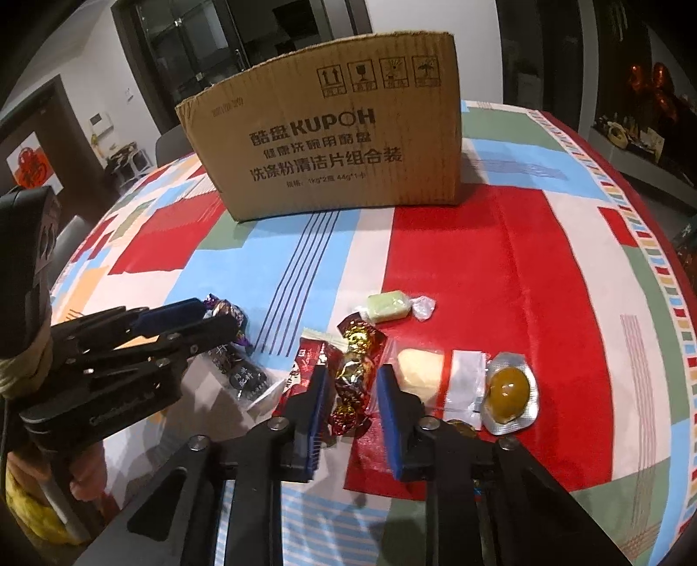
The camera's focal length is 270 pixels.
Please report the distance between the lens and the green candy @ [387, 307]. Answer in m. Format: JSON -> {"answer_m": 0.156}
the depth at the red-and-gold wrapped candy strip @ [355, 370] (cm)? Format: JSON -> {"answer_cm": 12.8}
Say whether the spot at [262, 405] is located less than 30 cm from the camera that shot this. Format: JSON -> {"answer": true}
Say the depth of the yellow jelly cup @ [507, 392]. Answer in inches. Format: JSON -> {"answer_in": 4.3}
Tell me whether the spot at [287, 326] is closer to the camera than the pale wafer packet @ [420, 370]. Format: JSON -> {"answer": false}
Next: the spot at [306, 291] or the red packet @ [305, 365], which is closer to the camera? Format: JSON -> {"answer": "red packet @ [305, 365]"}
